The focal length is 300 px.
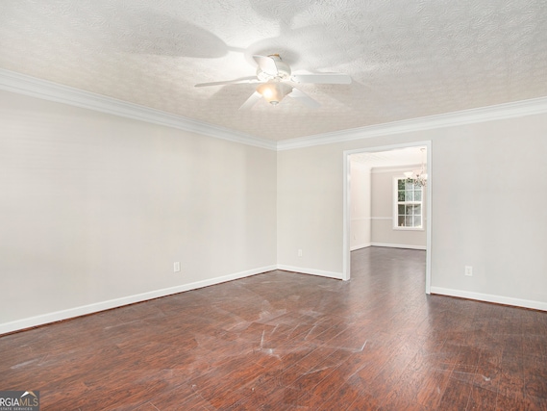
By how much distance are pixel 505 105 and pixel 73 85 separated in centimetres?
492

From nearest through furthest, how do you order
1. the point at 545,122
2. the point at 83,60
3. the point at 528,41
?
1. the point at 528,41
2. the point at 83,60
3. the point at 545,122

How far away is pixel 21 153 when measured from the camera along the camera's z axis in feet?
10.3

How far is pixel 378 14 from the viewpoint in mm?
1997

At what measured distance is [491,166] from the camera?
3.75m

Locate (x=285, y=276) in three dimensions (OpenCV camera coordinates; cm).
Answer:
(21, 125, 536)

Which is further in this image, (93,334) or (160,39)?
(93,334)

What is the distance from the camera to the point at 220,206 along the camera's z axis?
4960 mm

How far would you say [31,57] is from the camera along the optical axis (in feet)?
8.85

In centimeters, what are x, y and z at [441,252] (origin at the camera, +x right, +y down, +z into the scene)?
(233, 65, 411)

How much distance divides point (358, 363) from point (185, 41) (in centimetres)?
283

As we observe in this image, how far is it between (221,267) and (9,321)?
2578 millimetres

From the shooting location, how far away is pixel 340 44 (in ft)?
7.78

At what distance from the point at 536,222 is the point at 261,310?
11.2ft

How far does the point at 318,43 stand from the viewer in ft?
7.77

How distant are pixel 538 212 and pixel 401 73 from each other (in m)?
2.40

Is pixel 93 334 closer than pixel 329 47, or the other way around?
pixel 329 47

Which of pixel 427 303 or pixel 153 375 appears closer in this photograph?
pixel 153 375

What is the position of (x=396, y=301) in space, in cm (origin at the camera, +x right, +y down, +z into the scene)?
(160, 125, 388)

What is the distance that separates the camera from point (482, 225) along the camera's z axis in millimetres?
3812

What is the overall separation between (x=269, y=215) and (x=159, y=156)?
2.35m

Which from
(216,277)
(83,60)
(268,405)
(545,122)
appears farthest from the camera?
(216,277)

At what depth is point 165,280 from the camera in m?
4.27
